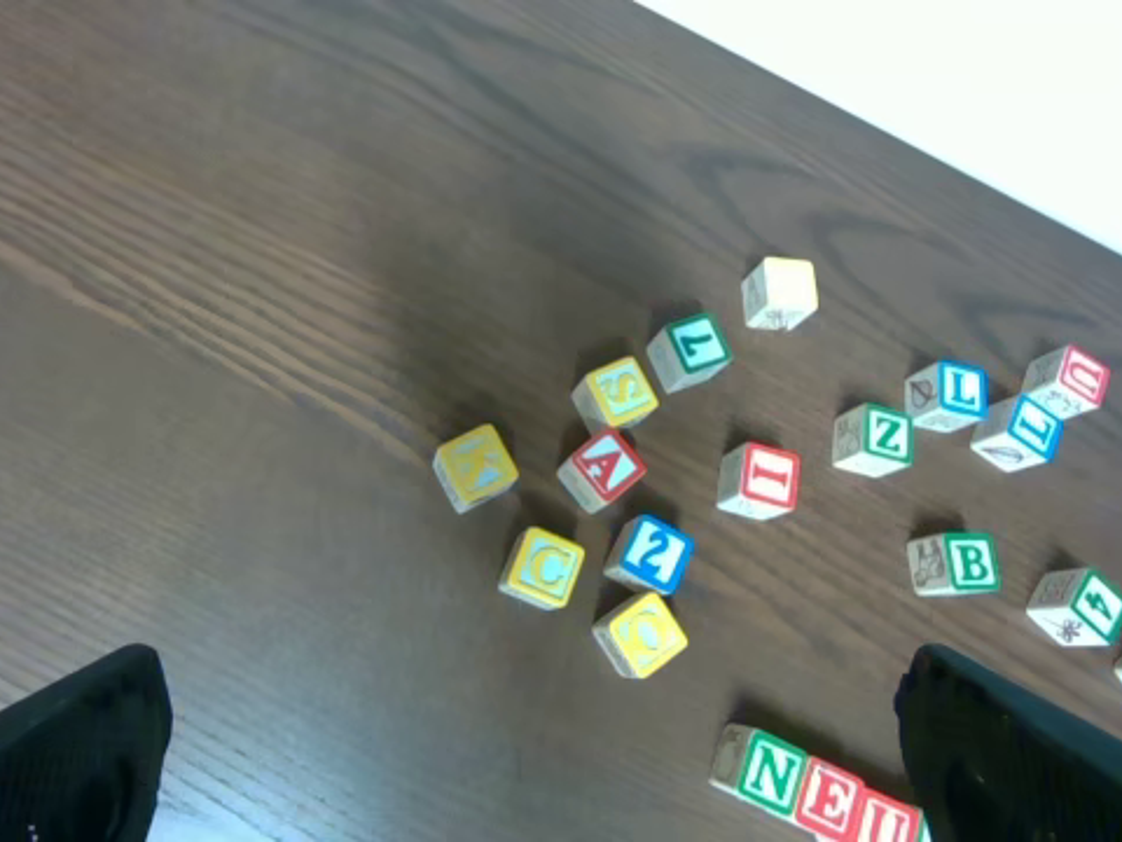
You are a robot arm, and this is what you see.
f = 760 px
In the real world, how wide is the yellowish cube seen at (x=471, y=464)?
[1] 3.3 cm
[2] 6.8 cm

[1] 3.3 cm

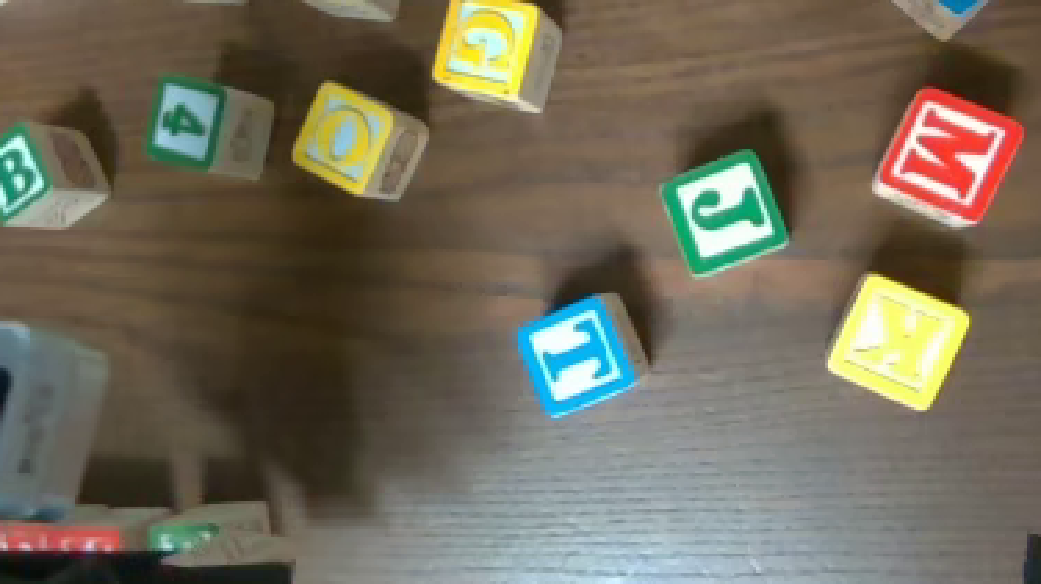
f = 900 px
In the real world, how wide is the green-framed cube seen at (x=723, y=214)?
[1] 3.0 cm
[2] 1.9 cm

[1] 3.0 cm

